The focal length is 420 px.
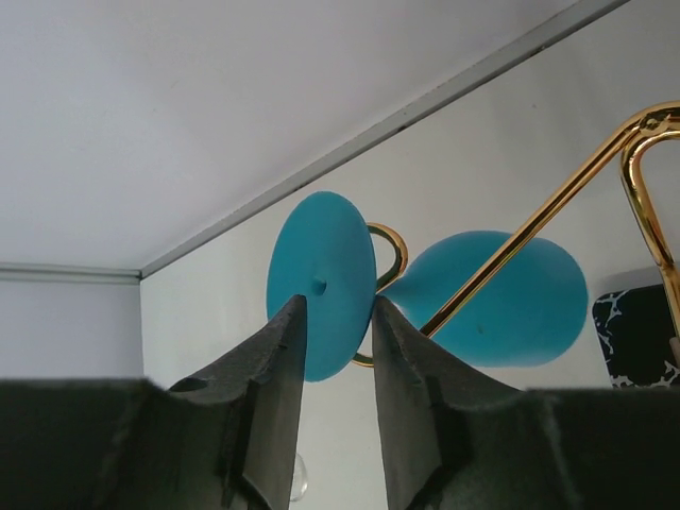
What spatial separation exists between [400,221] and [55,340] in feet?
2.53

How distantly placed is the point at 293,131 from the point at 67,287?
67.2cm

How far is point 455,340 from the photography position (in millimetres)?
204

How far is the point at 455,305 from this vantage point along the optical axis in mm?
135

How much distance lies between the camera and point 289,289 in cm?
18.2

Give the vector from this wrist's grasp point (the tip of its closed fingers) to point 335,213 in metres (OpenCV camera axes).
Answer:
(-0.001, -0.033, 0.016)

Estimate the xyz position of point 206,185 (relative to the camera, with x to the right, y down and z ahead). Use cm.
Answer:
(-20.6, -10.5, 62.5)

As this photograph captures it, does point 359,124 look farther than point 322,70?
Yes

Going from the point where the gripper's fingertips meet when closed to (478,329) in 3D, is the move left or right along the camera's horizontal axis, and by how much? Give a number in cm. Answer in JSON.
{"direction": "right", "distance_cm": 6.8}

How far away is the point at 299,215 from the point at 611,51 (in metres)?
0.36

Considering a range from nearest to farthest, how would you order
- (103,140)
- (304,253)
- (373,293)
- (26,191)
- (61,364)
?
(373,293), (304,253), (103,140), (26,191), (61,364)

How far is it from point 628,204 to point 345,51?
29.3cm

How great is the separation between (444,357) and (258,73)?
0.40m

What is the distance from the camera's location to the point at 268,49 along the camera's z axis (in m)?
0.39

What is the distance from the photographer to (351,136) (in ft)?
1.84

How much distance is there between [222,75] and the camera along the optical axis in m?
0.41

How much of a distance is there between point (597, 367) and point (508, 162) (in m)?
0.21

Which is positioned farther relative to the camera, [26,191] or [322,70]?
[26,191]

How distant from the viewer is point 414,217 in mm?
483

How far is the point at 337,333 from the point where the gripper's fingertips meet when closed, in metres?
0.01

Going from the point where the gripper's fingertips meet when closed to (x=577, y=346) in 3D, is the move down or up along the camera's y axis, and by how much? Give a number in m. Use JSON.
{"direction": "down", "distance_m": 0.064}

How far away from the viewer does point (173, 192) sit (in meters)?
0.63

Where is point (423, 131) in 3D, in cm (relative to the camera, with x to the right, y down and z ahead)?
(9.4, -14.5, 48.8)

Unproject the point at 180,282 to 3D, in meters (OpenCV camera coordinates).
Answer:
(-0.324, 0.054, 0.821)

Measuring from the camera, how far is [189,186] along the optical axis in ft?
2.03

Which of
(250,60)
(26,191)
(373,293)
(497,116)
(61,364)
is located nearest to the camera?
(373,293)

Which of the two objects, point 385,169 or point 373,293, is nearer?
point 373,293
